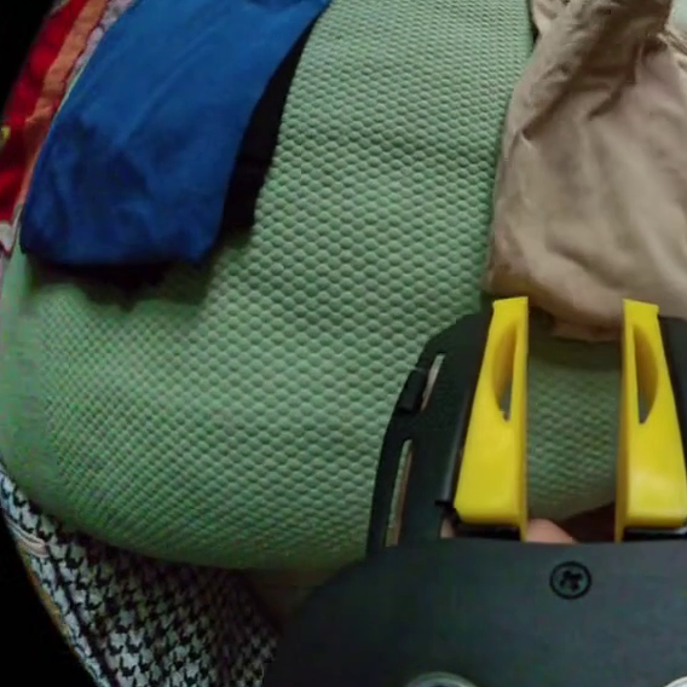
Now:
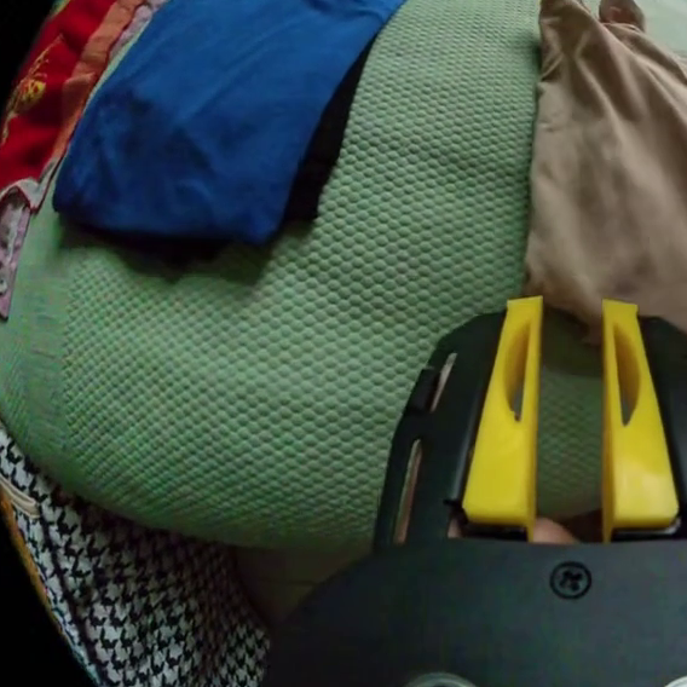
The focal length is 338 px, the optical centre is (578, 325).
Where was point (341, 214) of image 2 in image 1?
[279, 217]
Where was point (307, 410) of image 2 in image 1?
[263, 433]
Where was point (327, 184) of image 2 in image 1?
[263, 186]
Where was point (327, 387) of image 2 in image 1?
[279, 407]
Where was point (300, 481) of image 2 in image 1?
[267, 506]
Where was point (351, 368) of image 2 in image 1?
[301, 385]
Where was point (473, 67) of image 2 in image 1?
[420, 41]
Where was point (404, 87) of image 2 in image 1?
[343, 71]
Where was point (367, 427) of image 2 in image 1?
[325, 447]
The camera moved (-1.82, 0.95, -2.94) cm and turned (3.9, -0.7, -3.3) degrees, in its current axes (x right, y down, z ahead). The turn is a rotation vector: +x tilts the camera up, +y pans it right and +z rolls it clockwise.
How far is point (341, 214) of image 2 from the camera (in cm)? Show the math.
In image 1: (279, 217)
Lens distortion: too large to triangulate
Depth ≈ 19.4 cm
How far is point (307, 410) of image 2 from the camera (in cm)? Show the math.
In image 1: (263, 433)
Lens distortion: too large to triangulate
Depth ≈ 17.0 cm
